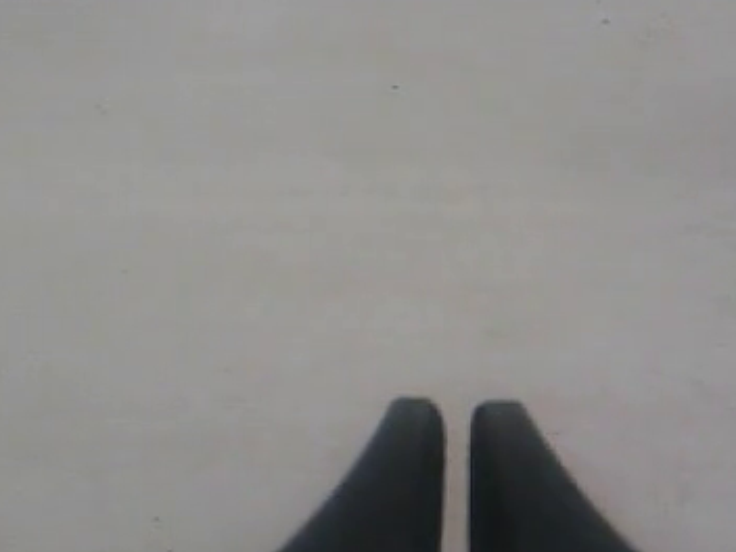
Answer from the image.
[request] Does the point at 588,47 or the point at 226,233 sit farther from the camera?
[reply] The point at 588,47.
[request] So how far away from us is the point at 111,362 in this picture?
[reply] 411 mm.
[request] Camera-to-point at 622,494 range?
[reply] 333 mm.
